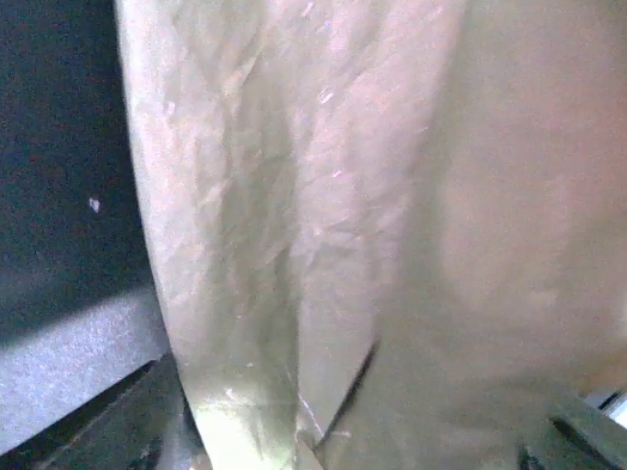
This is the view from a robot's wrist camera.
Input: Compute the depth of the point at (75, 297) in camera coordinates. (in centimetres) Round it. Reply in plain English.
Output: Roughly 11 centimeters from the viewpoint.
Input: The point at (138, 429) — depth in centimetres? Round it. Reply in plain English.
Output: Close to 8 centimeters.
Input: How far is the point at (75, 297) to the point at (138, 429) in centimetres? Round it. Reply in plain English.
Output: Around 5 centimeters.
Input: depth of the point at (78, 364) relative to the point at (153, 136), how much more
(in centimetres) Round it. Reply in plain English.
Output: Roughly 3 centimeters farther from the camera.
